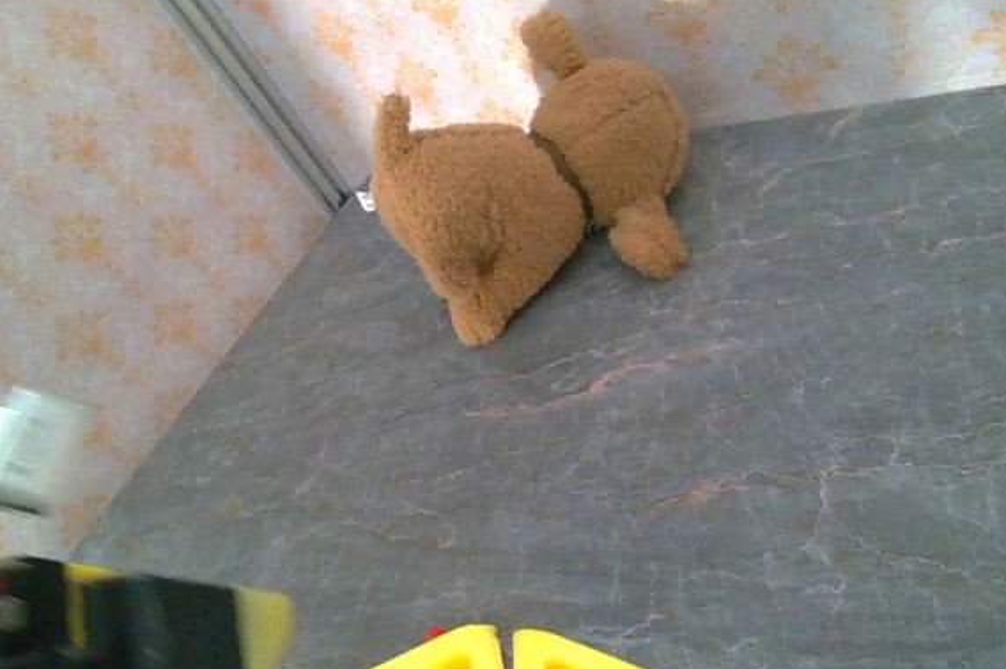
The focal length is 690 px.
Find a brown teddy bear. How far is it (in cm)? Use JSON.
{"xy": [491, 204], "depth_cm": 47.0}
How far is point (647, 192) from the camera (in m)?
0.503
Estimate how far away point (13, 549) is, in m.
0.651
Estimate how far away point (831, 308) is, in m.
0.409
